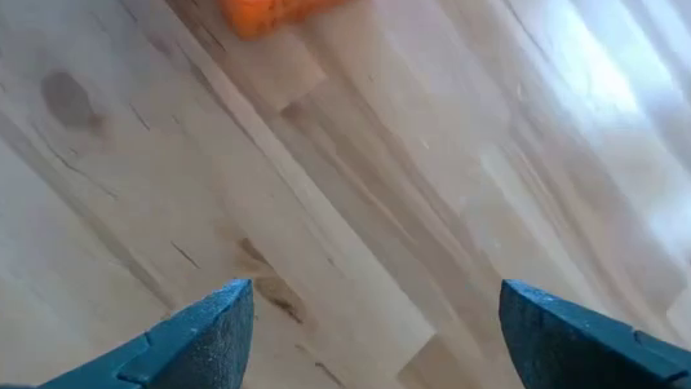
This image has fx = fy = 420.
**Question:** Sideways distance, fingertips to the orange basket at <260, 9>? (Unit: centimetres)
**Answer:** 4.4 centimetres left.

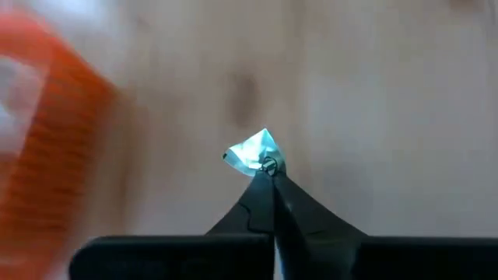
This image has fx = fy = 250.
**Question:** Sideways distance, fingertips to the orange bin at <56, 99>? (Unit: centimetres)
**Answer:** 10.6 centimetres left.

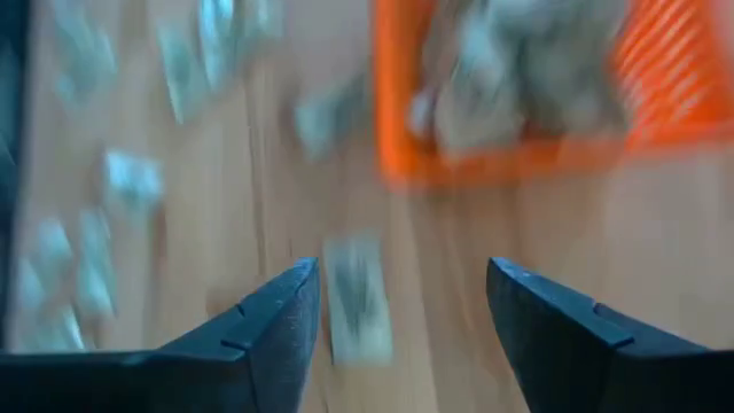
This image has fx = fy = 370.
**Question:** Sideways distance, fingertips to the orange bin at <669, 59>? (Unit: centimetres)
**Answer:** 10.0 centimetres right.

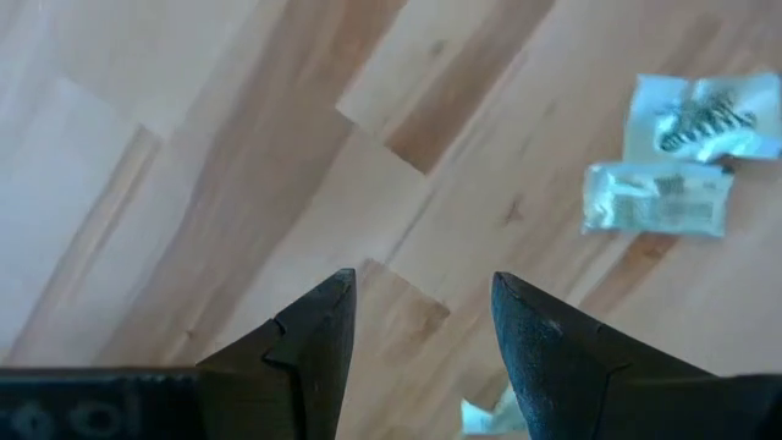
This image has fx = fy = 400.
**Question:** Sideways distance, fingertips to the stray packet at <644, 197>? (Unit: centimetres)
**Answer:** 9.1 centimetres right.

